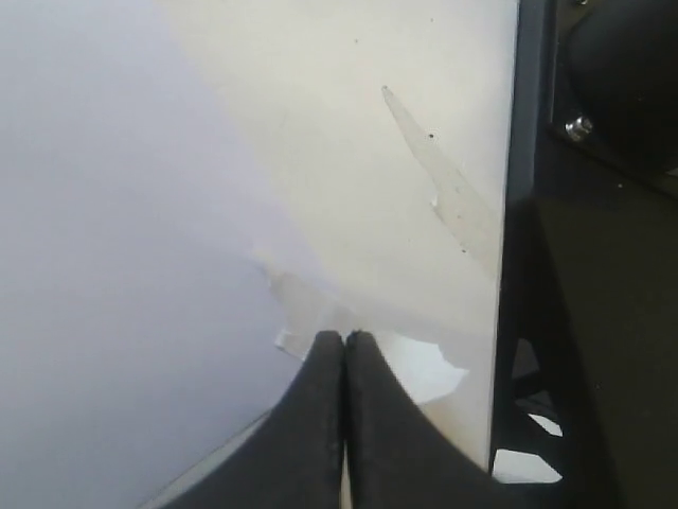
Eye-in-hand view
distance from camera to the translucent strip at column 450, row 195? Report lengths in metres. 0.170 m.
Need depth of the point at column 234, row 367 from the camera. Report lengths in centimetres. That's 12.2 cm.
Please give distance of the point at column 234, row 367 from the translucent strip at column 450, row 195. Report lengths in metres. That's roughly 0.089 m.
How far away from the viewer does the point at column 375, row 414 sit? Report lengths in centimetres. Its depth is about 8.2 cm.
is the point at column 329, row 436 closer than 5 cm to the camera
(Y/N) N
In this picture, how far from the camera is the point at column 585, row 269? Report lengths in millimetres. Roughly 173 mm from the viewpoint.
